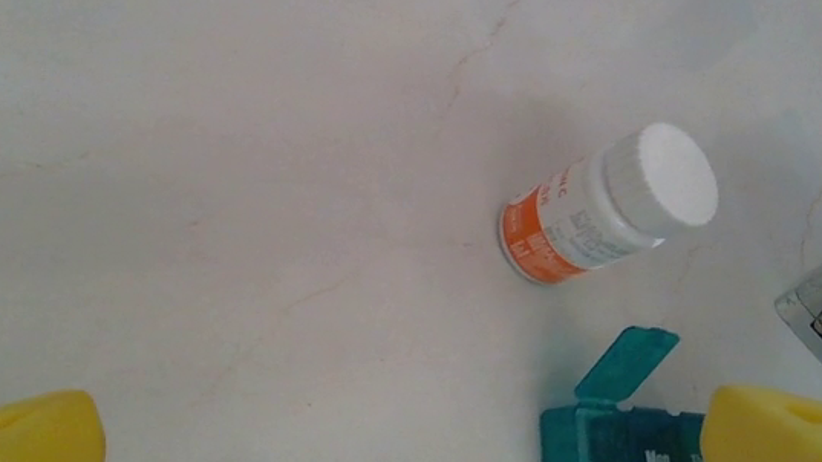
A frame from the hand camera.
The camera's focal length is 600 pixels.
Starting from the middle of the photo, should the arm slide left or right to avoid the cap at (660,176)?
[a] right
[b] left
b

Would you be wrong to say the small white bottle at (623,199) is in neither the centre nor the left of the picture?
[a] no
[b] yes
a

